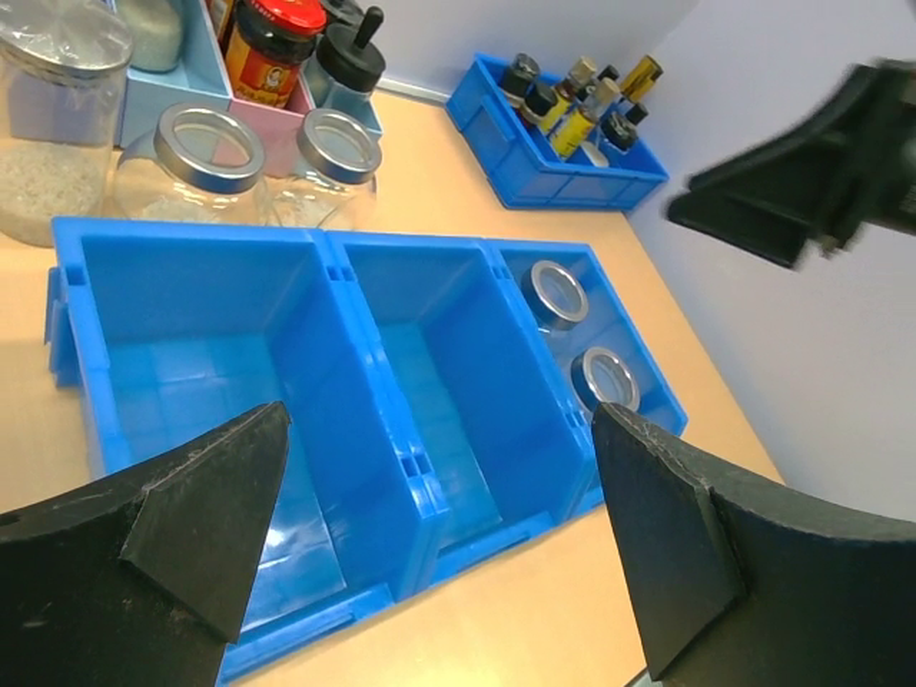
sideways offset of the red-capped jar from fingertips (centimetres; positive means right) ... -14.0
left or right the silver lid @ (338, 146) ... left
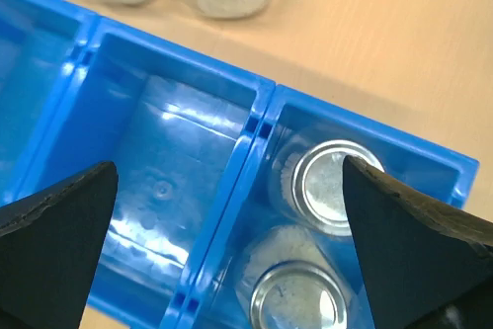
sideways offset of the silver lid @ (297, 312) from fingertips (centimetres; count right as positive) ... 4.4
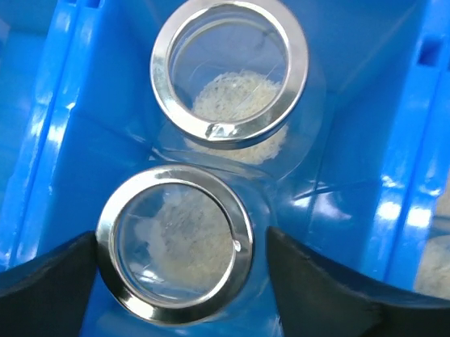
sideways offset of the silver lid @ (237, 22) from fingertips (centimetres; positive means right) ... 2.4
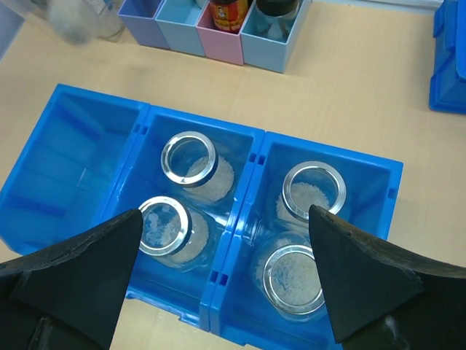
sideways offset of the silver lid @ (193, 138) from fingertips (centimetres; use signs: + is right) ... -4.3
